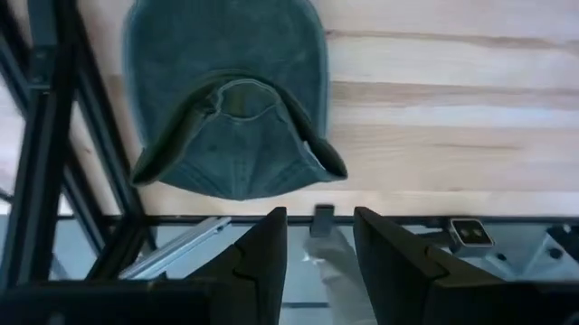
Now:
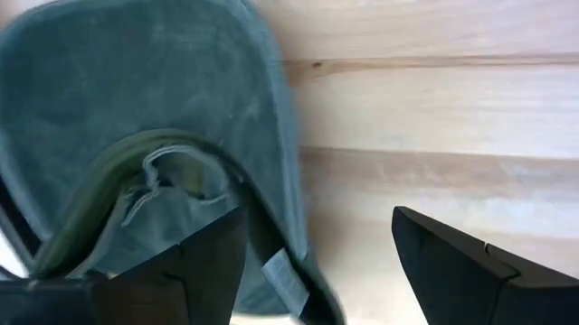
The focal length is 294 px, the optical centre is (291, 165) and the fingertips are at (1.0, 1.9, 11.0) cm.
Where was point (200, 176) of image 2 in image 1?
[243, 102]
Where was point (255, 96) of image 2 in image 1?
[303, 49]
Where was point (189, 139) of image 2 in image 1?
[245, 76]
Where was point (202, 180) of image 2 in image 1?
[244, 104]
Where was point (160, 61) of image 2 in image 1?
[232, 26]
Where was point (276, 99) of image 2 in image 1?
[322, 52]
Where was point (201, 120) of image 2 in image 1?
[257, 63]
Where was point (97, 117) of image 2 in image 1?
[183, 61]
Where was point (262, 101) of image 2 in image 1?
[309, 53]
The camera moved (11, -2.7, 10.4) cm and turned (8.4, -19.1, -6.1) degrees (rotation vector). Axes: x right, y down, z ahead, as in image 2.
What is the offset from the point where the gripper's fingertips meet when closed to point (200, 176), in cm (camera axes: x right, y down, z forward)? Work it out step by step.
Same point in image 1: (243, 102)
Lens distortion: small
Without the rotation = (243, 102) rotated by (-8.4, 19.1, 6.1) degrees = (347, 147)
Shift in x = 347 - 200 = 147 px
Pixels from centre = 347 - 291 = 56 px
Depth = (focal length * move right - pixels from centre * move ahead) / shift = (294 * 11 - 56 * 10.4) / 147 = (3234 - 582.4) / 147 = 2651.6 / 147 = 18.0 cm
Right of the camera = (x - centre x) * depth / focal length = (200 - 291) * 18.0 / 294 = -5.6 cm
Down from the camera = (y - centre y) * depth / focal length = (176 - 165) * 18.0 / 294 = 0.7 cm
Offset = (right, down, depth) - fingertips = (-5.6, 0.7, 18.0) - (1.0, 1.9, 11.0) = (-6.6, -1.2, 7.0) cm
Between the fingers? no
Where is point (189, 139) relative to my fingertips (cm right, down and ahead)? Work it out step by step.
Same point in image 1: (245, 76)
Lens distortion: small
Without the rotation = (245, 76) rotated by (-8.4, 19.1, 6.1) degrees = (351, 122)
Shift in x = 351 - 189 = 162 px
Pixels from centre = 351 - 291 = 60 px
Depth = (focal length * move right - pixels from centre * move ahead) / shift = (294 * 11 - 60 * 10.4) / 162 = (3234 - 624) / 162 = 2610 / 162 = 16.1 cm
Right of the camera = (x - centre x) * depth / focal length = (189 - 291) * 16.1 / 294 = -5.6 cm
Down from the camera = (y - centre y) * depth / focal length = (139 - 165) * 16.1 / 294 = -1.4 cm
Offset = (right, down, depth) - fingertips = (-5.6, -1.4, 16.1) - (1.0, 1.9, 11.0) = (-6.6, -3.3, 5.1) cm
Between the fingers? no
